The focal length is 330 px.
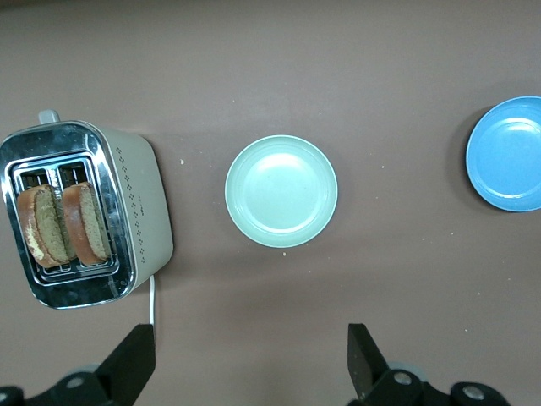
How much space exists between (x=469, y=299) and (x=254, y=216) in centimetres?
43.3

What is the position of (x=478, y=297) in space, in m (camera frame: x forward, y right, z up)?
(0.611, 0.387, -0.171)

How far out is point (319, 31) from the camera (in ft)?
1.86

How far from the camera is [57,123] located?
1.375ft

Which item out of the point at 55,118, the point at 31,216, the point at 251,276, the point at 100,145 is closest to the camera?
the point at 31,216

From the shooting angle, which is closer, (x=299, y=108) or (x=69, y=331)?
(x=299, y=108)

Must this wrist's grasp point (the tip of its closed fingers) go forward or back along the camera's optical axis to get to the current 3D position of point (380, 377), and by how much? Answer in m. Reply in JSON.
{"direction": "back", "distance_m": 0.055}

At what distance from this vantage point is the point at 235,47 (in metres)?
0.57

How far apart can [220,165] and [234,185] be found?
0.160 ft

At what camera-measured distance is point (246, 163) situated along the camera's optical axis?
0.58 m

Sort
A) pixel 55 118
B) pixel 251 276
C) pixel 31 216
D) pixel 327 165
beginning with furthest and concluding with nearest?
pixel 251 276 → pixel 327 165 → pixel 55 118 → pixel 31 216

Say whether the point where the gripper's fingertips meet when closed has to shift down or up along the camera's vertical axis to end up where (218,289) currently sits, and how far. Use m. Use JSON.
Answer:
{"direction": "down", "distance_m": 0.096}

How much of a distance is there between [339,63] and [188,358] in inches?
24.47

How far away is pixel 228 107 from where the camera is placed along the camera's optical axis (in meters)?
0.59

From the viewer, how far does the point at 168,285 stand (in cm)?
62.3

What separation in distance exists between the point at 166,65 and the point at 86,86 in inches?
5.99

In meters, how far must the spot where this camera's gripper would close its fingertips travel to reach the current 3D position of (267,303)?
0.47

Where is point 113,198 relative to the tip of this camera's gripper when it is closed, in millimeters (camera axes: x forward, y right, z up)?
(263, -199, 73)

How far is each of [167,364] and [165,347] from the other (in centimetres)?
3.6

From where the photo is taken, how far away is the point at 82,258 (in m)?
0.41

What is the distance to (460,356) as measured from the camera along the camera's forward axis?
625mm

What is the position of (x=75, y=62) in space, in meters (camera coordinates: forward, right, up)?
(0.583, -0.355, 0.259)

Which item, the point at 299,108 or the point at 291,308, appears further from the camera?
the point at 291,308

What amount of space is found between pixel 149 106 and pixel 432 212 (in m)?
0.55

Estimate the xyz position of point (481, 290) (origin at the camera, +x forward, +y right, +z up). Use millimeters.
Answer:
(610, 391, -158)

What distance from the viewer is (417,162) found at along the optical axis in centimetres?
58.8

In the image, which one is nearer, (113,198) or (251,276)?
(113,198)
